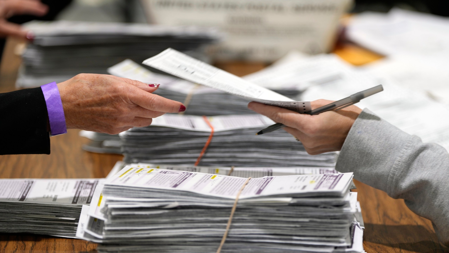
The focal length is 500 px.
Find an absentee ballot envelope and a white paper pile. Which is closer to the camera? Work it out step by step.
Absentee ballot envelope: at (220, 79), depth ≈ 55.1 cm
White paper pile: at (222, 143), depth ≈ 61.9 cm
Compare the depths: 55.1 < 61.9
Answer: absentee ballot envelope
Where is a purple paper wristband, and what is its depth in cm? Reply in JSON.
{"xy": [54, 109], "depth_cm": 52.0}
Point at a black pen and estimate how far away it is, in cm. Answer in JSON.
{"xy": [331, 106], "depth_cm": 52.5}
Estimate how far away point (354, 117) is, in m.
0.528
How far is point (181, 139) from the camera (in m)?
0.620
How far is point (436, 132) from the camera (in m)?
0.709
